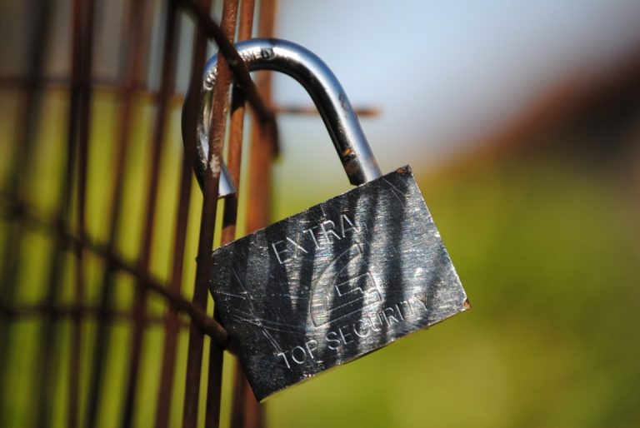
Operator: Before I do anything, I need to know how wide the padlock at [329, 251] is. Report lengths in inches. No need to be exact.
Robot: 2 inches
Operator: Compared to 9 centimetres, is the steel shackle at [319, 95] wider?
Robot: no
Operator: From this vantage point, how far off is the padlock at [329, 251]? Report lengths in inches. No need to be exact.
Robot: 10 inches
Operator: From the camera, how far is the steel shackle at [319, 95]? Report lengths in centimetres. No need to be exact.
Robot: 27 centimetres
